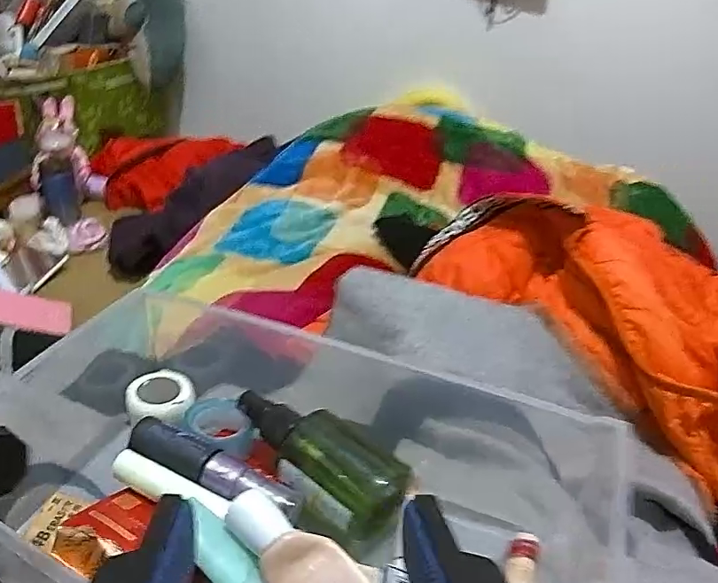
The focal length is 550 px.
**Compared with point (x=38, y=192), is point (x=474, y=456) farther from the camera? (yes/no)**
no

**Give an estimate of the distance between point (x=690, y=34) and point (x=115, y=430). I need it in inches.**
66.9

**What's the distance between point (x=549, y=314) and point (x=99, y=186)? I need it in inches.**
42.1

